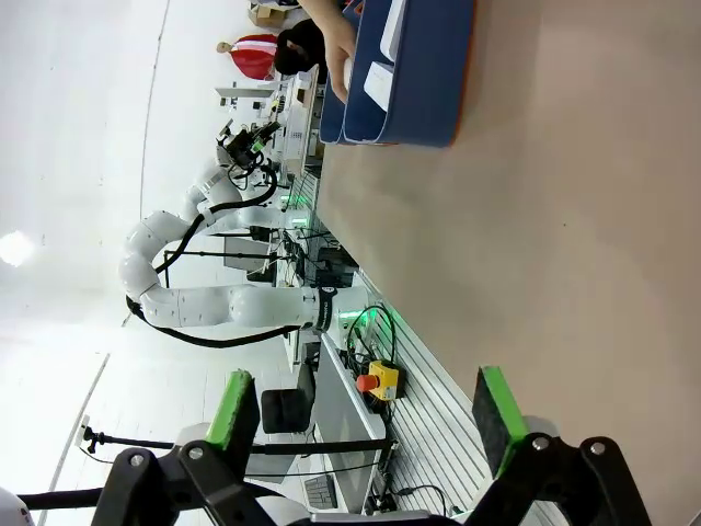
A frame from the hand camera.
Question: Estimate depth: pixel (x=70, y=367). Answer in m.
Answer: Approximately 3.090 meters

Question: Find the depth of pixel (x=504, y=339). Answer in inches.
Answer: Approximately 14.3 inches

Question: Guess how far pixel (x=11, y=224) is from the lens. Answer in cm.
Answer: Approximately 361.7 centimeters

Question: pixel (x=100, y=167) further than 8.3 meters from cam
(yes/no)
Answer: No

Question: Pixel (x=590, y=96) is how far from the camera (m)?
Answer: Approximately 0.257 meters

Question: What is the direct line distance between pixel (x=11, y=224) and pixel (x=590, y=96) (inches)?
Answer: Approximately 219.6 inches

